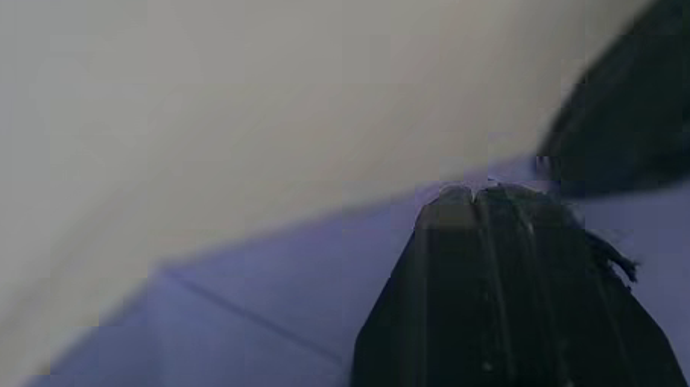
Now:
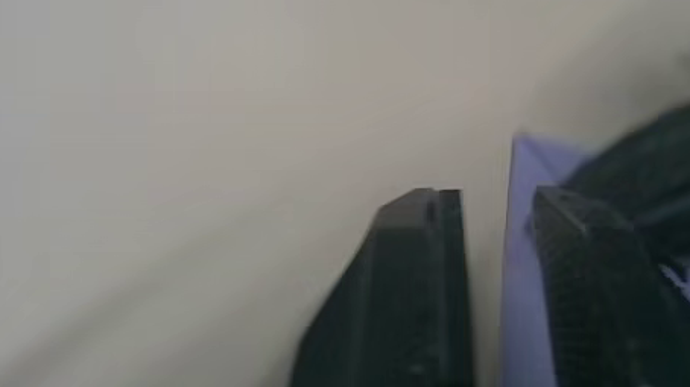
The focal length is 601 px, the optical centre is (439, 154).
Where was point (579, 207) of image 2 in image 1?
on the gripper
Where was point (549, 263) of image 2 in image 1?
on the gripper
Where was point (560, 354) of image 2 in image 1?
on the gripper
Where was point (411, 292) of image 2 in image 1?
on the gripper
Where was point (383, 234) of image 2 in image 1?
on the gripper
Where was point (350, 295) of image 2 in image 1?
on the gripper
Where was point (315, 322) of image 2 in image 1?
on the gripper
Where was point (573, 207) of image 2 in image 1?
on the gripper
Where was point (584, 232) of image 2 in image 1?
on the gripper
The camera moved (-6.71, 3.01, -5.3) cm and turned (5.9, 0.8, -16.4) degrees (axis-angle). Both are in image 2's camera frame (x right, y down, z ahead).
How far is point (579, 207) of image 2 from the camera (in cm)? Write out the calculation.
In image 1: it moves with the camera, so can't triangulate
Depth ≈ 8.2 cm
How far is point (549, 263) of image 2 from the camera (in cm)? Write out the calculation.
In image 1: it moves with the camera, so can't triangulate
Depth ≈ 8.7 cm
